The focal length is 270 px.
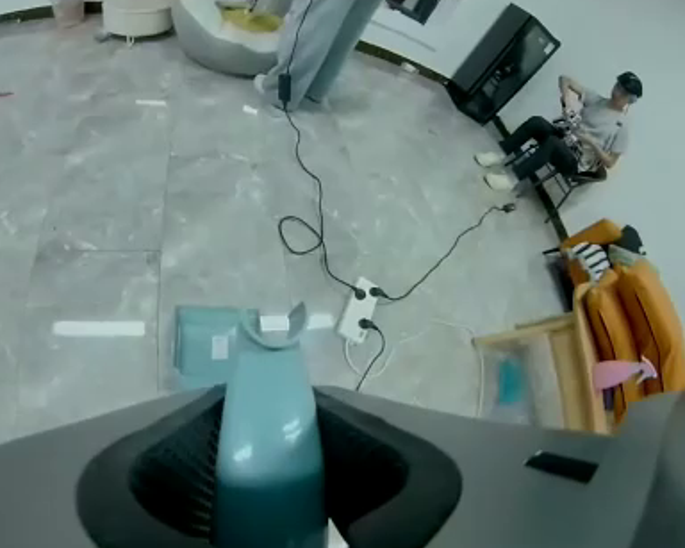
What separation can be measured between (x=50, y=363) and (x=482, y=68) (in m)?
3.19

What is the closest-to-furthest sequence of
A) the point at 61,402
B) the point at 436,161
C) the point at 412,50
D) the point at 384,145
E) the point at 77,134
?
the point at 61,402 < the point at 77,134 < the point at 384,145 < the point at 436,161 < the point at 412,50

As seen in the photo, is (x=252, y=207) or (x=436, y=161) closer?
(x=252, y=207)

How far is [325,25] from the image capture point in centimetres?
80.5

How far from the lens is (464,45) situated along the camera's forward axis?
6.396 feet

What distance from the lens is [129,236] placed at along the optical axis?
62.0 centimetres

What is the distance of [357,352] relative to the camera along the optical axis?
85.7cm

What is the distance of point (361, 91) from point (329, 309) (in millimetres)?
1425

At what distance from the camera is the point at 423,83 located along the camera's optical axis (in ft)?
6.94

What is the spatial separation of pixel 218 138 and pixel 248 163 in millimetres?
173

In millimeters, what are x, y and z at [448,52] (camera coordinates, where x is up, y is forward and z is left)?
(1879, 1999, -1054)

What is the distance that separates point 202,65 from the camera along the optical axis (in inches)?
40.08

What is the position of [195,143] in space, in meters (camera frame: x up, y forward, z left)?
(0.501, 0.839, 0.529)

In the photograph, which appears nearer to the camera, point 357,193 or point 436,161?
point 357,193

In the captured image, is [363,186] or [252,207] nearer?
[252,207]

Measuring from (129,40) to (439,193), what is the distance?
1893 mm

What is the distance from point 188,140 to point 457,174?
1.52 m

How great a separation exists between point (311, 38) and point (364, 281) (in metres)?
0.96

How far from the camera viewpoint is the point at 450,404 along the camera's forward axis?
0.98 meters

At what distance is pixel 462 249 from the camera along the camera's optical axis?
4.410 feet

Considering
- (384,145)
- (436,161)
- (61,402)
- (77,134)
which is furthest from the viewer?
(436,161)

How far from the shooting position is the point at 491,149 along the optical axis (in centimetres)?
216.7

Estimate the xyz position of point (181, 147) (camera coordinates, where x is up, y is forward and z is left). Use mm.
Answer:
(477, 805, 571)
